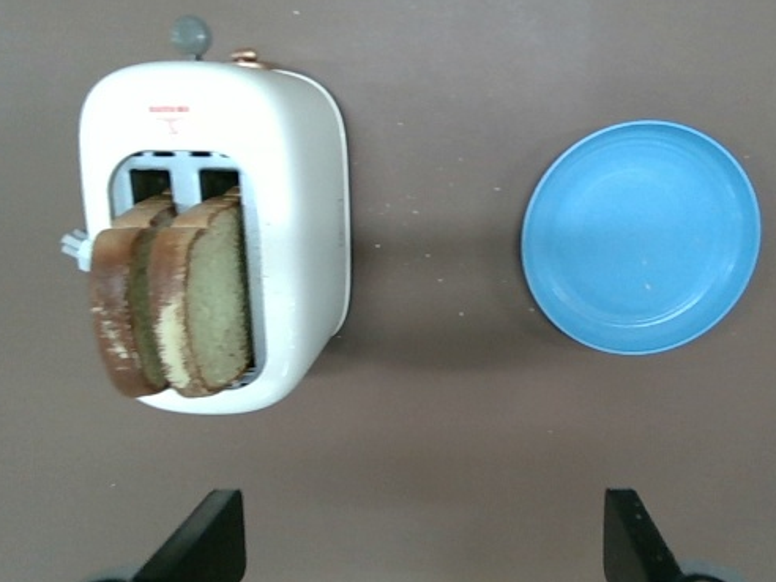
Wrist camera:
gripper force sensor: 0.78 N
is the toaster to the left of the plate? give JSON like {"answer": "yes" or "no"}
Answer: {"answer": "yes"}
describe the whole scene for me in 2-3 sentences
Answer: A white toaster with two slices of bread in its slots is on the left, and an empty round blue plate is on the right. Both are on a plain brownish-grey surface with some crumbs or specks between them. Two dark gripper fingers show at the bottom edge.
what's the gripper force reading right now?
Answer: 0.78 N
Distance from camera: which is greater, the blue plate at <642, 235> or the white toaster at <302, 232>?
Answer: The blue plate.
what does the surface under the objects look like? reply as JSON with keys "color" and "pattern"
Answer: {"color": "brownish-grey", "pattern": "plain"}
How wide is the blue plate at <642, 235>, so I know how far to open the claw (m)?
Answer: Around 0.198 m.
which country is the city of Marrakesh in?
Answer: Morocco
